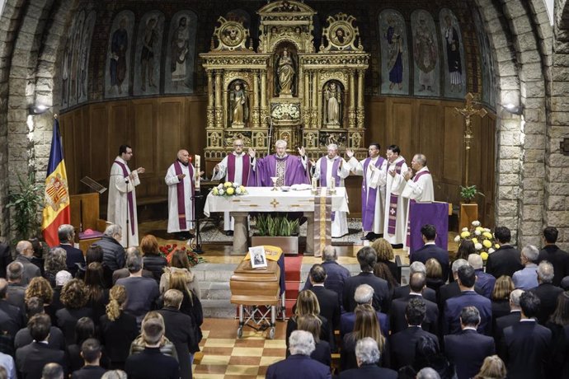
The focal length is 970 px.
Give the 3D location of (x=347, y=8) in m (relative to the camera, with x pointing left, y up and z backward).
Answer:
(-1.35, 3.86, -20.73)

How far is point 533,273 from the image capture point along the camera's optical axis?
11109mm

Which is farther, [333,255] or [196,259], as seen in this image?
[196,259]

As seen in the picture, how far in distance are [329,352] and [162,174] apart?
1243cm

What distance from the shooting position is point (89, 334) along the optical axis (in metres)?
8.91

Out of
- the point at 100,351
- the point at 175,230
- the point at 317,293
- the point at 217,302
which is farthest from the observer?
the point at 175,230

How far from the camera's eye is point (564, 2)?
13711mm

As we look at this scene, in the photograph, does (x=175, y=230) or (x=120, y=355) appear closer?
(x=120, y=355)

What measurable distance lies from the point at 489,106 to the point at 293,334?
34.5ft

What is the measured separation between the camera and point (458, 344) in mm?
9094

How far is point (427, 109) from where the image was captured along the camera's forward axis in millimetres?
20203

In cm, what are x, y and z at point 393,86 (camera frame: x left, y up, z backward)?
(-233, 221, -2073)

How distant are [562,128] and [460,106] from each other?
4.39 m

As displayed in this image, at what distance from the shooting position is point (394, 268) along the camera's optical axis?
11.8 m

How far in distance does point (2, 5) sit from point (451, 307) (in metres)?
9.09

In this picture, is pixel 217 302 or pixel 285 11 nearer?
pixel 217 302

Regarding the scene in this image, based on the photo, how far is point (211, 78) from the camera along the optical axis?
20.3 meters

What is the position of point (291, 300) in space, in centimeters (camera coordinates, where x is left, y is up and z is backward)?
(-10, -166, -1453)

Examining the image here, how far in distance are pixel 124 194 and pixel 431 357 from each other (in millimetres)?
9932

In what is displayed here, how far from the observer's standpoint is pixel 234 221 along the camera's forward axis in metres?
16.7

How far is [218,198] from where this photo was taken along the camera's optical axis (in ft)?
53.5

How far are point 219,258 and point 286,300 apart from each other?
2.13 metres

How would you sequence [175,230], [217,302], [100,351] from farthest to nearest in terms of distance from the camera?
[175,230]
[217,302]
[100,351]
